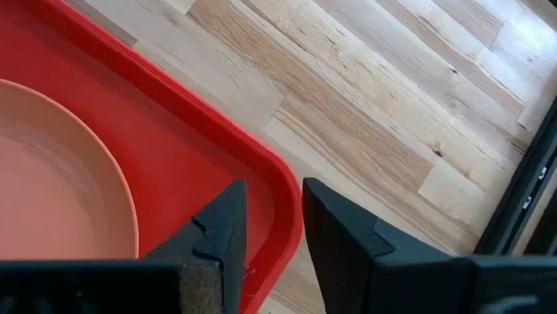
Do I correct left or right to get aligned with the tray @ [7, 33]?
left
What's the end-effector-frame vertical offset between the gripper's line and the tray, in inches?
1.7 in up
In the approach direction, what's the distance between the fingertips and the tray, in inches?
~7.1 in
